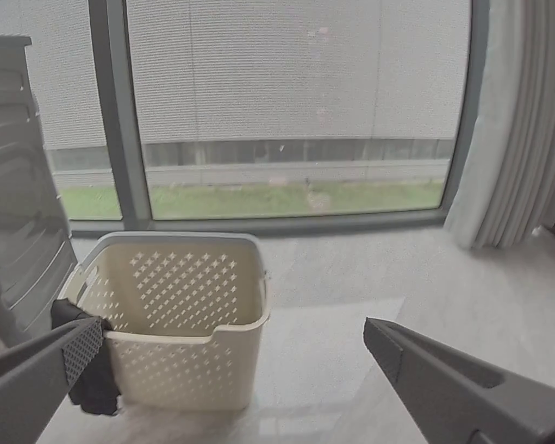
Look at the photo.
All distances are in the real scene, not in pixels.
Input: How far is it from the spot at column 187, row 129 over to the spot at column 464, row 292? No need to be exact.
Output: 48 inches
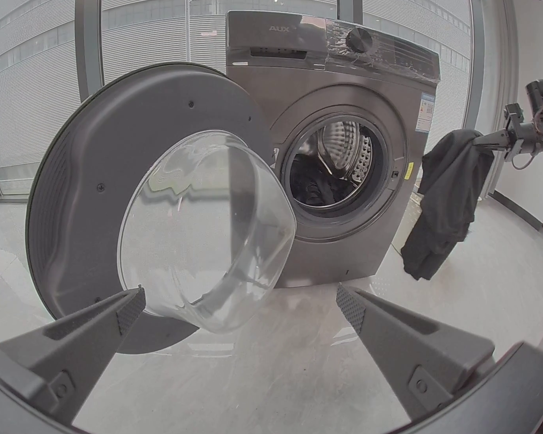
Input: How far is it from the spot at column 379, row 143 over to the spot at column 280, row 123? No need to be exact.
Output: 11 inches
